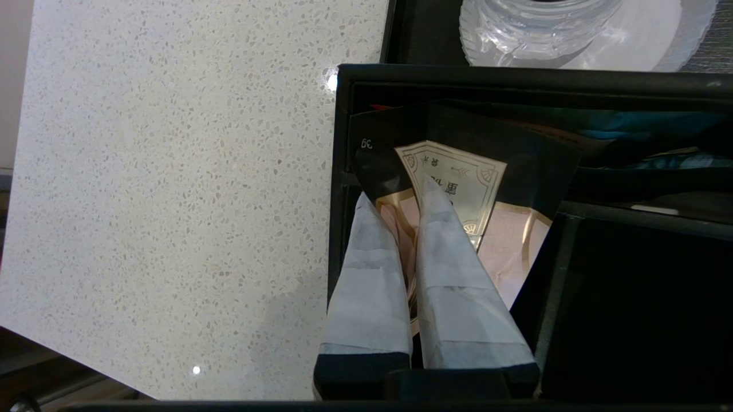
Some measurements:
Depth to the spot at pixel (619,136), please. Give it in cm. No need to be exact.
Close to 11 centimetres.
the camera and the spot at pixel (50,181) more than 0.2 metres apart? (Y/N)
Y
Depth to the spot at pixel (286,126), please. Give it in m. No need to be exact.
About 0.25 metres.
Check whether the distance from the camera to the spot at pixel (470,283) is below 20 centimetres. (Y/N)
Y
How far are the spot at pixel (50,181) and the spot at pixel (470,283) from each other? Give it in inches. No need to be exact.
roughly 16 inches
